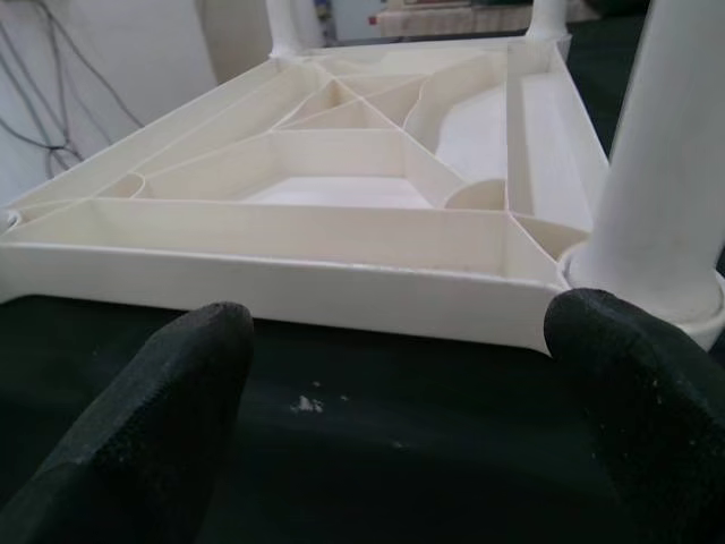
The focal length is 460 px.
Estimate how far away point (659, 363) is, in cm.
6.8
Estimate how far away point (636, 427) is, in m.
0.07
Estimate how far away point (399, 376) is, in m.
0.16
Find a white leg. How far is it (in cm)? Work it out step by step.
Pixel: (547, 23)
Opposite edges: (531, 19), (565, 19)
Apparent span = 565 - 531 = 34 px
Actual span ≈ 3.5 cm
Depth = focal length × actual span / apparent span = 460 × 3.5 / 34 = 47.4 cm
